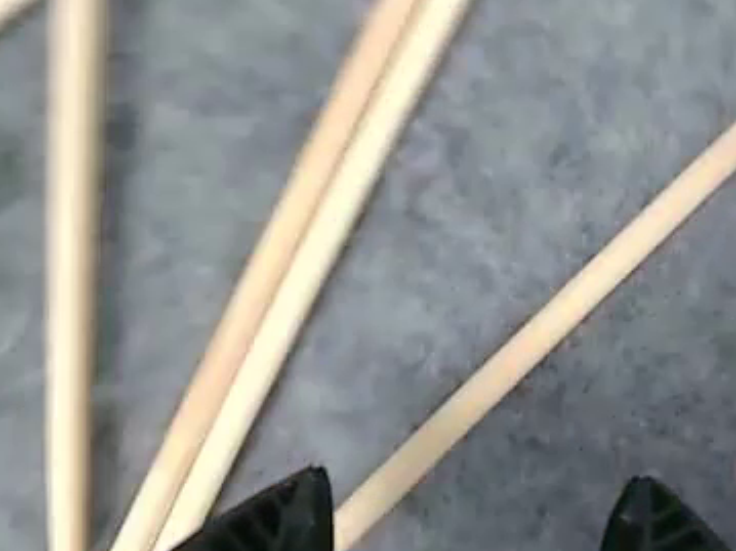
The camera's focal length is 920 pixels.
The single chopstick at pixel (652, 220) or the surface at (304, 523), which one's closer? surface at (304, 523)
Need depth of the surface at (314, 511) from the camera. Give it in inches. 4.6
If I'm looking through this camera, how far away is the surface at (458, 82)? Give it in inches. 5.6
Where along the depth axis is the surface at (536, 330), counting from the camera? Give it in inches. 5.6
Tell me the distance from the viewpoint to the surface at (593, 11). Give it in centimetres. 14.4
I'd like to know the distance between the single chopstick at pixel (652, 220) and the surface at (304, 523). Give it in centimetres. 7.1
